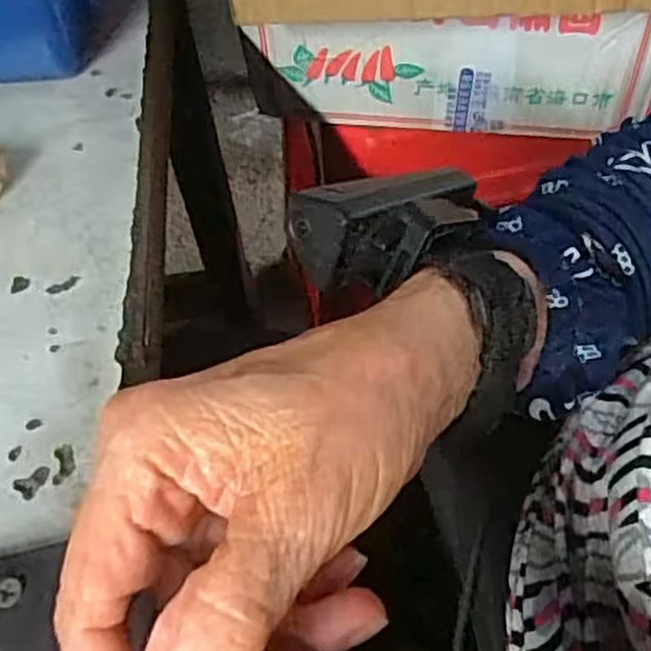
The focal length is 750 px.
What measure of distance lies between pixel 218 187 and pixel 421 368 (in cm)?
52.6

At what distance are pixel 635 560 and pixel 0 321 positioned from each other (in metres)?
0.236

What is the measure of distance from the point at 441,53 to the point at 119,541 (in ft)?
1.297

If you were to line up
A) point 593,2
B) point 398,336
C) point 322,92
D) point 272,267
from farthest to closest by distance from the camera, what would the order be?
point 272,267 > point 322,92 > point 593,2 > point 398,336

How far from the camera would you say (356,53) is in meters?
0.494

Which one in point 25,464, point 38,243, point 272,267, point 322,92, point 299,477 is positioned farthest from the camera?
point 272,267

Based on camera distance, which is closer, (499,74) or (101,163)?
(101,163)

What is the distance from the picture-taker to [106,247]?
310 mm

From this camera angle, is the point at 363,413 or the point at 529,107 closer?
the point at 363,413

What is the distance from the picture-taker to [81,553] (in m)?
0.184

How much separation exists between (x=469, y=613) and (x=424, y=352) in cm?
19.6

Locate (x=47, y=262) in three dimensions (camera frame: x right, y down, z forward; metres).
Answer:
(-0.105, -0.026, 0.308)

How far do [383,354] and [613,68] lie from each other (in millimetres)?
371

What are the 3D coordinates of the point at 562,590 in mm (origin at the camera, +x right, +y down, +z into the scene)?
(88, 96, 280)

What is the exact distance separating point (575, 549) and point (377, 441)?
0.465 feet

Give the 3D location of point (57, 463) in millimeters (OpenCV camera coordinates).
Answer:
(-82, 42, 261)

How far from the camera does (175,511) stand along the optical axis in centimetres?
18.8

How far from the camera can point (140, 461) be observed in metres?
0.183

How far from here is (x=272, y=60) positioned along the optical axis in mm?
510

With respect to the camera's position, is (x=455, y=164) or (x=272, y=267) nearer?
(x=455, y=164)

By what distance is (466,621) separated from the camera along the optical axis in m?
0.350

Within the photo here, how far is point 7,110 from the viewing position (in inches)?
14.30

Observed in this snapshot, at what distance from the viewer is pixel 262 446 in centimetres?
18.4
